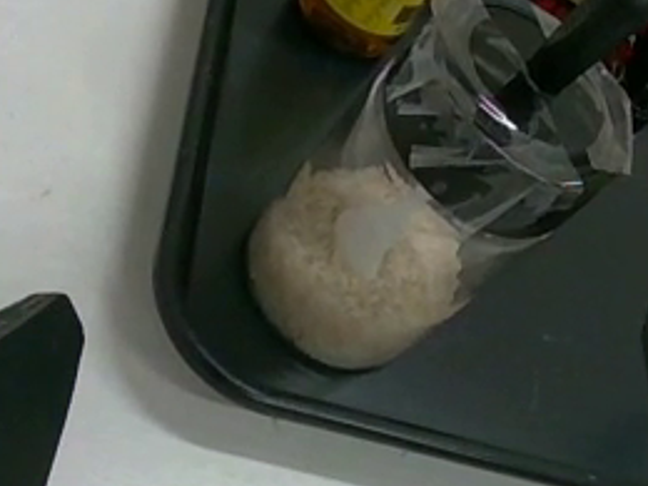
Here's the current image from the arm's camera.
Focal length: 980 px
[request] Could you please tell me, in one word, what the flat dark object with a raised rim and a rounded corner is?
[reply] Tray
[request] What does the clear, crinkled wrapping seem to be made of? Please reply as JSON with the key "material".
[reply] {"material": "plastic"}
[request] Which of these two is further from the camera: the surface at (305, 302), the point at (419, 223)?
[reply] surface at (305, 302)
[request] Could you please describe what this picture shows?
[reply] A clear plastic package holding a pale beige, grainy substance rests on a dark tray on a white surface, with part of an amber container with a yellow label at the top and black gripper parts at the edges.
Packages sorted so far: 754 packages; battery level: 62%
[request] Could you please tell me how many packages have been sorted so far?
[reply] So far, 754 packages have been sorted.
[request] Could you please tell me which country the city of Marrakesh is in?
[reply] Morocco
